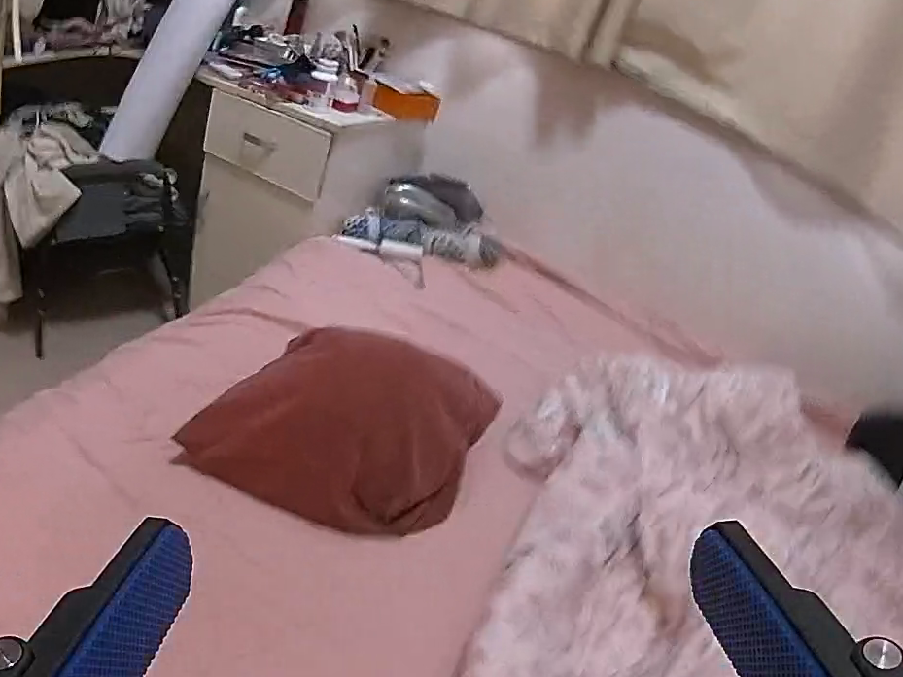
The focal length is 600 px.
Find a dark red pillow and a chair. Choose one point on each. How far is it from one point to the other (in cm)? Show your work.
Dark red pillow: pixel (342, 433), depth ≈ 78.6 cm
Chair: pixel (99, 210), depth ≈ 128.8 cm
Difference across the image ≈ 85.2 cm
Depth difference = 128.8 - 78.6 = 50.2 cm
Straight-line distance = √(difference across the image² + depth difference²) = √(85.2² + 50.2²) = 98.9 cm
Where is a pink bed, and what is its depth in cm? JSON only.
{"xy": [2, 560], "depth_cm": 54.3}
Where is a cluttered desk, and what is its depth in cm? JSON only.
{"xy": [284, 113], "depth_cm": 123.6}
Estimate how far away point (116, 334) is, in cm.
155.2
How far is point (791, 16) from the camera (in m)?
1.00
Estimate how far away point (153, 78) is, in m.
1.20
